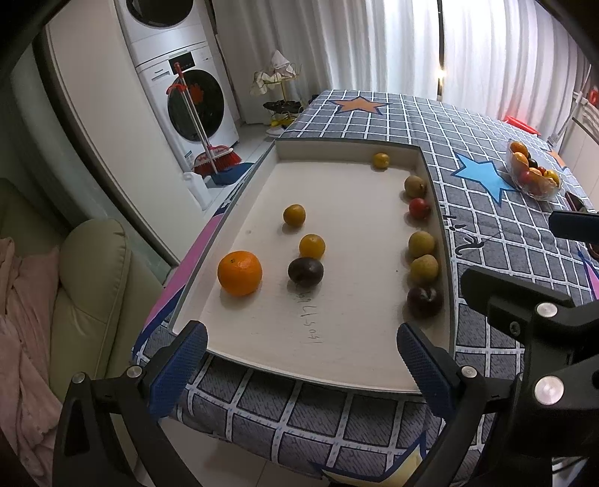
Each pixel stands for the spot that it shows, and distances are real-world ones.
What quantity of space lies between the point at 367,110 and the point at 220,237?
43.9 cm

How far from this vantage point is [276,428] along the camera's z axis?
0.12 meters

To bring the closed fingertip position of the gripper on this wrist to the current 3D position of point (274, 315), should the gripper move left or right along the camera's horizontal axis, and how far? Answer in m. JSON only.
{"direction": "left", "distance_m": 0.022}

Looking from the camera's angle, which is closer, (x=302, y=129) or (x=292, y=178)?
(x=292, y=178)

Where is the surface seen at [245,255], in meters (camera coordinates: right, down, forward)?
(-0.047, -0.001, 0.190)

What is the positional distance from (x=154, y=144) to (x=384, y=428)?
1.00 m

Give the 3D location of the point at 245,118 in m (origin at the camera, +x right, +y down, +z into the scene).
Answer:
(-0.507, -1.240, 1.783)

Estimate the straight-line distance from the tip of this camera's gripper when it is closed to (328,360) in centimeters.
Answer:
5.5

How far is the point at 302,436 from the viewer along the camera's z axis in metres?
0.12

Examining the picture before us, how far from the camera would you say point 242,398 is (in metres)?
0.14

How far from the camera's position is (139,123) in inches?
22.74

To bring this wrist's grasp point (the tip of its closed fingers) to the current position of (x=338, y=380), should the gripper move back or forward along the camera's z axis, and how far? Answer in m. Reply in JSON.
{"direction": "forward", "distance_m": 0.019}

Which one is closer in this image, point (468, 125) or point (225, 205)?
point (225, 205)

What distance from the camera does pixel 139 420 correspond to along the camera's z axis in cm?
4.0

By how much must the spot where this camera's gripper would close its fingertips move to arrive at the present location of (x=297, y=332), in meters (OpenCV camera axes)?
(-0.003, 0.025, 0.044)

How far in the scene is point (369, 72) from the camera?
112.0cm

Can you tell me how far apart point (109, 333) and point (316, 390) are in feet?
1.73

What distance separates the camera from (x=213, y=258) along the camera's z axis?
0.21m

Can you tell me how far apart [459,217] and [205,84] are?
5.056 ft

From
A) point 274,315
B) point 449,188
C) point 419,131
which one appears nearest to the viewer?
point 274,315

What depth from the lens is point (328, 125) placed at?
0.40 metres

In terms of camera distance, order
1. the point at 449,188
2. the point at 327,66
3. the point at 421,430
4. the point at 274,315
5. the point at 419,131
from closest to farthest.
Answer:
the point at 421,430 → the point at 274,315 → the point at 449,188 → the point at 419,131 → the point at 327,66

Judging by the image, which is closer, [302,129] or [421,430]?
[421,430]

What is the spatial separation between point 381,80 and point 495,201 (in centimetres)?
144.8

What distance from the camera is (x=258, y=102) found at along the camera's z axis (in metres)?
1.60

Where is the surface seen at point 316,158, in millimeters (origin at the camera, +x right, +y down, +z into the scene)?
(22, -140, 313)

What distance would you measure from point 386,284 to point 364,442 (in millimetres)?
128
